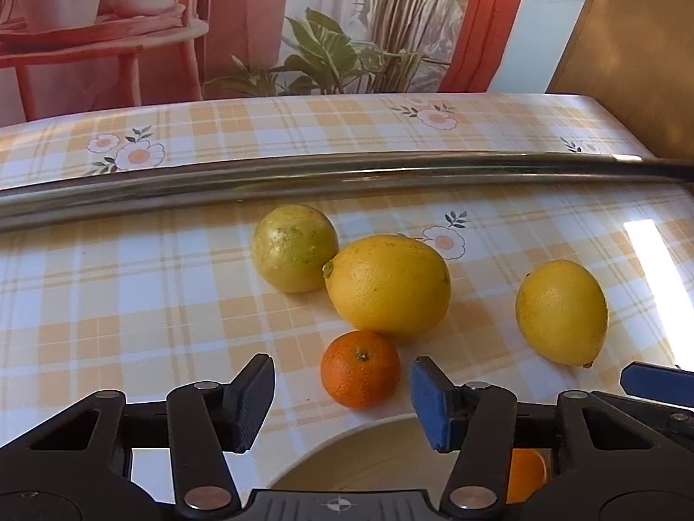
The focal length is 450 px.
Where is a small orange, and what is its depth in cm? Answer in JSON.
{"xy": [361, 367], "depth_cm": 19.7}
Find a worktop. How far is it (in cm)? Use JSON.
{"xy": [46, 285], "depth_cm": 22.2}
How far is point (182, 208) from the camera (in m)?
0.271
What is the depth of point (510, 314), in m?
0.268
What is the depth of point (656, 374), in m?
0.190
